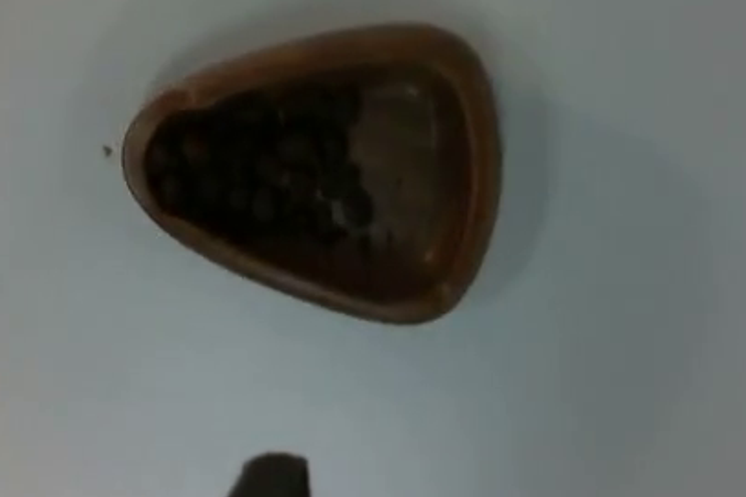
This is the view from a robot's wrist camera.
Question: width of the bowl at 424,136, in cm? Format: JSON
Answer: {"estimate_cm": 7}

